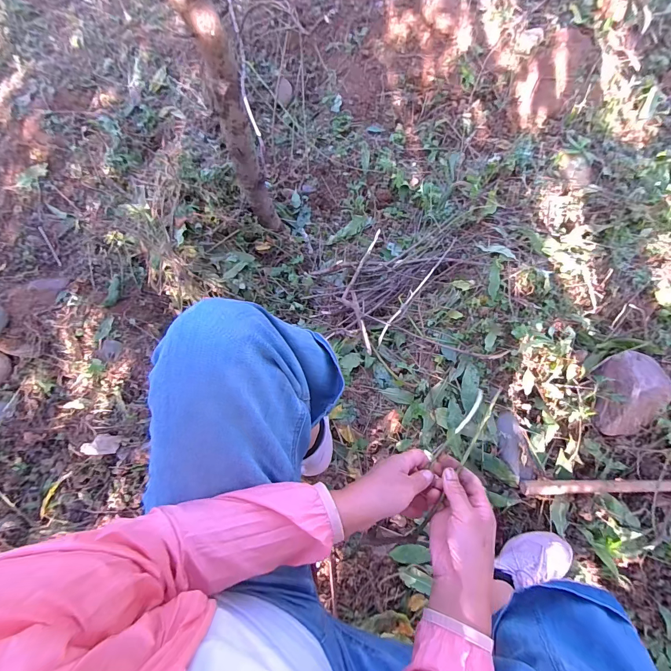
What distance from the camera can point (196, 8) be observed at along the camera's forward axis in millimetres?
576

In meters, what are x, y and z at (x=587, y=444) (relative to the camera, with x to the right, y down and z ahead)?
(0.545, 0.237, 0.735)

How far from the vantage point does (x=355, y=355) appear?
0.868 meters

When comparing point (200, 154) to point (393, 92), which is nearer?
point (200, 154)

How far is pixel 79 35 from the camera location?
127.7cm

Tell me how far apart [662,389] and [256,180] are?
97.5 centimetres

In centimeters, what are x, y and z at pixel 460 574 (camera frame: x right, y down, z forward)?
(12.7, 24.2, 34.4)

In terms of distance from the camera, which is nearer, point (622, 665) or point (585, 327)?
point (622, 665)

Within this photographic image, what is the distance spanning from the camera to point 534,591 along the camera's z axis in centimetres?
50.2

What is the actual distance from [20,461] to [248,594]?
708mm

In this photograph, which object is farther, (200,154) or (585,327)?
(200,154)

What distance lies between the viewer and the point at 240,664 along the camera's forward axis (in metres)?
0.222

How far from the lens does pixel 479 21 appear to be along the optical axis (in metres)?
1.045

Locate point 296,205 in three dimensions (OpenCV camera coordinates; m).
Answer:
(-0.115, -0.386, 1.096)

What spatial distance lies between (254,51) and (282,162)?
0.387m

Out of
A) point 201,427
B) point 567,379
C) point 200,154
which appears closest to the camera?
point 201,427

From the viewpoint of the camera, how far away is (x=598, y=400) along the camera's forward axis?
72.9 centimetres

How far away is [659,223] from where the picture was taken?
82.7cm

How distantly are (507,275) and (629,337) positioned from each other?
29.2 cm

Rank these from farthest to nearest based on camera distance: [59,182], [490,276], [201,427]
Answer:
[59,182] → [490,276] → [201,427]

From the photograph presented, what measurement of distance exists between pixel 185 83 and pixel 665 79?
1430 millimetres

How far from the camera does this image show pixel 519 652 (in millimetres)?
418

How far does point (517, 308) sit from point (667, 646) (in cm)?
70.8
